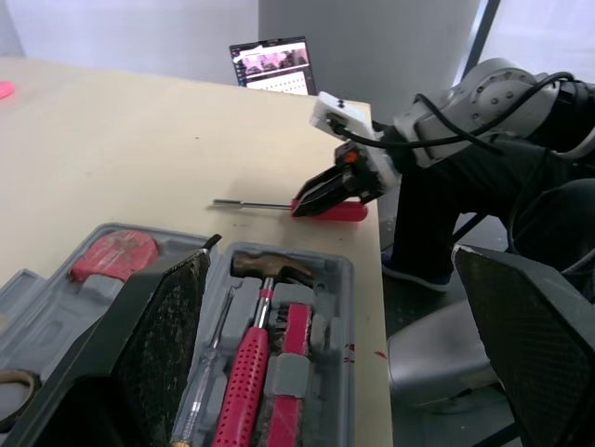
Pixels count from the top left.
closer to camera (the spot at pixel 301,348 vs the spot at pixel 497,297) = The spot at pixel 497,297.
closest to lens, the spot at pixel 424,391 or the hammer at 249,362 = The hammer at 249,362.
deeper object, the spot at pixel 478,74 vs the spot at pixel 350,395 = The spot at pixel 478,74.
estimated 3D distance, the slim screwdriver at 210,372 to the spot at pixel 478,74 = 31 cm.
estimated depth of the slim screwdriver at 210,372 = 24 cm.
shallower of the spot at pixel 10,335 and the spot at pixel 267,259 = The spot at pixel 10,335.
Euclidean the hammer at 249,362–the spot at pixel 350,395 = 7 cm.
